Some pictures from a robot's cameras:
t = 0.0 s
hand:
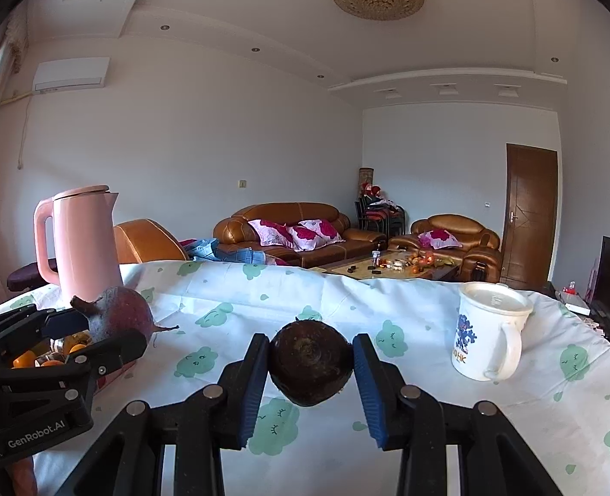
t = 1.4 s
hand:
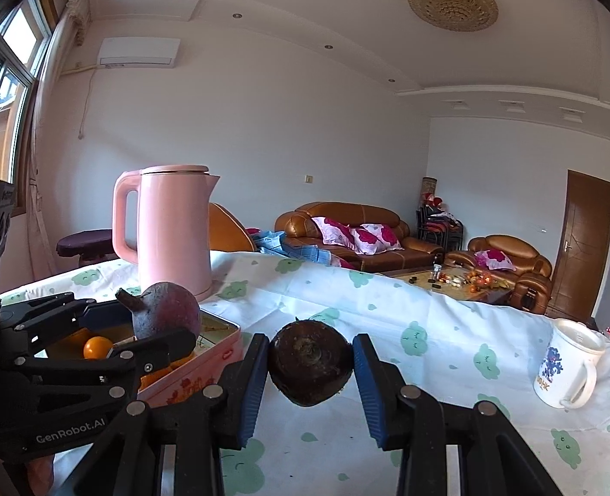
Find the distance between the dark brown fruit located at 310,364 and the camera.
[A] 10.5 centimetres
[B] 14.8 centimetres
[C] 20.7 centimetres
A
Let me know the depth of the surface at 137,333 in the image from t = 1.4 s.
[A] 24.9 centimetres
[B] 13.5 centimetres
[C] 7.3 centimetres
B
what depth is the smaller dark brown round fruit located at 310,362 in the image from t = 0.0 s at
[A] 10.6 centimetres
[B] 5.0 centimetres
A
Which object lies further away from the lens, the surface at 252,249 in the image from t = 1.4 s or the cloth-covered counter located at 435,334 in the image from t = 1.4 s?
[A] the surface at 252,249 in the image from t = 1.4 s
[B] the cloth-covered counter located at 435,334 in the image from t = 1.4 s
A
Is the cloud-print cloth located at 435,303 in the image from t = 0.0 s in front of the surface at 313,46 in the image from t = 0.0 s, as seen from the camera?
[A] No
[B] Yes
B
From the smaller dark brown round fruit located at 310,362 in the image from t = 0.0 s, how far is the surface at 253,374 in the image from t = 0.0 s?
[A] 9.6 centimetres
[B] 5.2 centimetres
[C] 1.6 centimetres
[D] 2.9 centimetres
D
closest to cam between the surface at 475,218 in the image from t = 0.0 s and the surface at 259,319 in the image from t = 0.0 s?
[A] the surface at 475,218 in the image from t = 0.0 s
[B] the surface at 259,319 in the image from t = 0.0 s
B
